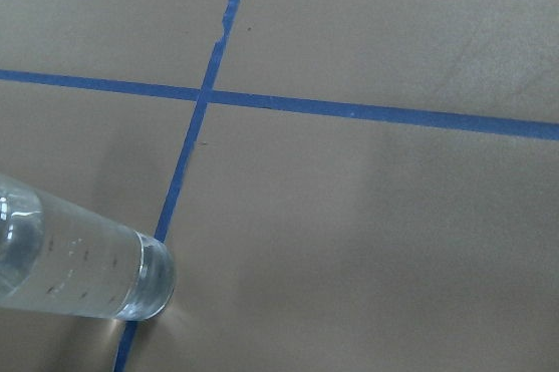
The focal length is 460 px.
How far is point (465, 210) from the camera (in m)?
0.269
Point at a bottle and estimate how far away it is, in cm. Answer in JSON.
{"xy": [4, 244], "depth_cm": 19.7}
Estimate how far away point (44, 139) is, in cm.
39.8
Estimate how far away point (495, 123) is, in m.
0.275
